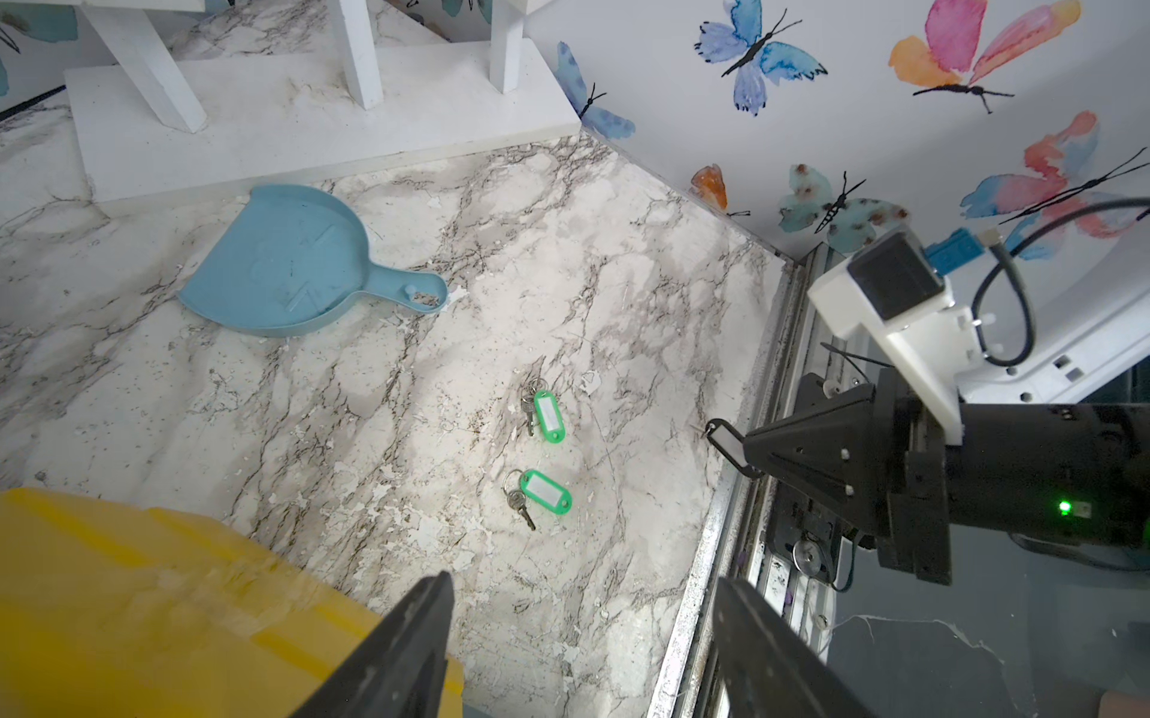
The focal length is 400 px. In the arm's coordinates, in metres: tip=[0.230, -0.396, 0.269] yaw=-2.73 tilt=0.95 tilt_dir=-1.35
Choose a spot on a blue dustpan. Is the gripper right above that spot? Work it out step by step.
Blue dustpan: pixel (285, 270)
Where the gripper would land: (499, 580)
Offset right in the picture: about -0.207 m
Offset up in the picture: about 0.230 m
Picture right, in the arm's axes = (cos(yaw), sin(yaw)) = (cos(-2.73), sin(-2.73)) = (-0.916, -0.400)
Picture up, in the arm's axes = (-sin(yaw), cos(yaw)) = (0.400, -0.916)
Move = offset right * picture right + offset up * picture up = -0.207 * (-0.916, -0.400) + 0.230 * (0.400, -0.916) = (0.282, -0.128) m
Goal = tip + move = (0.230, -0.396) + (0.282, -0.128) = (0.512, -0.524) m
Distance to move = sqrt(0.282^2 + (-0.128)^2) = 0.310 m
Lined up (within 0.02 m)? 0.310 >= 0.02, so no
